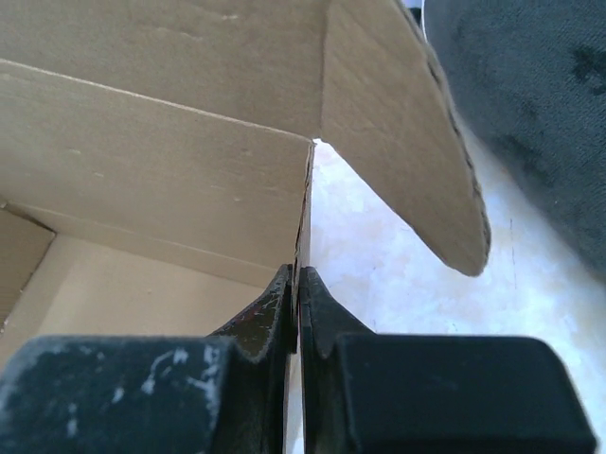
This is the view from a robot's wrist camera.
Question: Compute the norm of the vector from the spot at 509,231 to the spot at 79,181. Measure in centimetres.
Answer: About 34.7 cm, straight-line.

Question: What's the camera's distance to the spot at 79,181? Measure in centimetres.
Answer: It's roughly 21.6 cm from the lens.

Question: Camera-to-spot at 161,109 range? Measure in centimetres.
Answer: Looks like 13.7 cm.

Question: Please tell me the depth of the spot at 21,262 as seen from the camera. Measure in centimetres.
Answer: Roughly 32.6 cm.

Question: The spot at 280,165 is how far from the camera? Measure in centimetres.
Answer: Depth: 15.3 cm.

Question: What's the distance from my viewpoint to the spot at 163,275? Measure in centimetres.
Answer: It's about 33.4 cm away.

